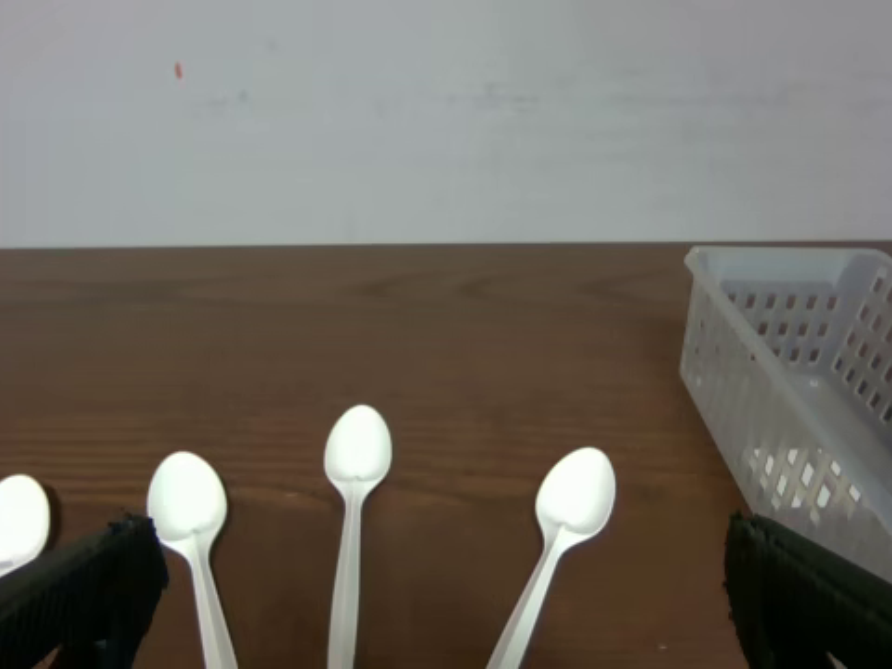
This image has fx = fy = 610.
Ignoring left-right and up-down, how far ahead of the fingers along the tool axis is the white plastic utensil at [354, 452]?
a. 350 mm b. 120 mm c. 598 mm d. 205 mm
-> d.
Left or right of the claw is the spoon at [577, 491]?
a. left b. right
-> b.
Along the line the hand is pointing, how far ahead of the fingertips does the spoon at [577, 491] lie?
a. 702 mm b. 354 mm c. 178 mm
-> c.
Which way should I jog the tool to line it up with the white plastic utensil at [354, 452], left or right?
a. right b. left
-> b.
